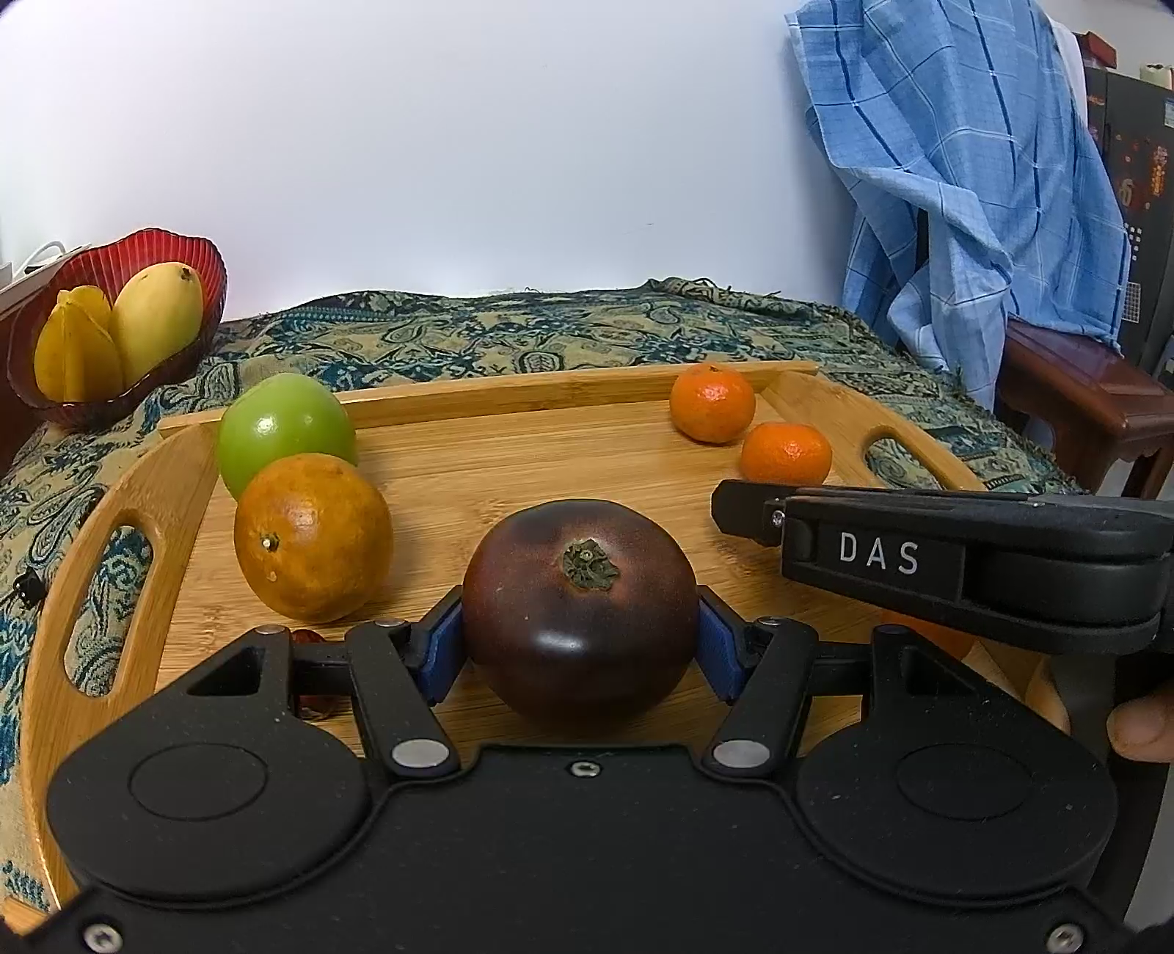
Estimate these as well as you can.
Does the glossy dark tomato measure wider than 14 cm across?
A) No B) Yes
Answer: A)
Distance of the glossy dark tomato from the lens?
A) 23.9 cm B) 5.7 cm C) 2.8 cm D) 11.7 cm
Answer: D)
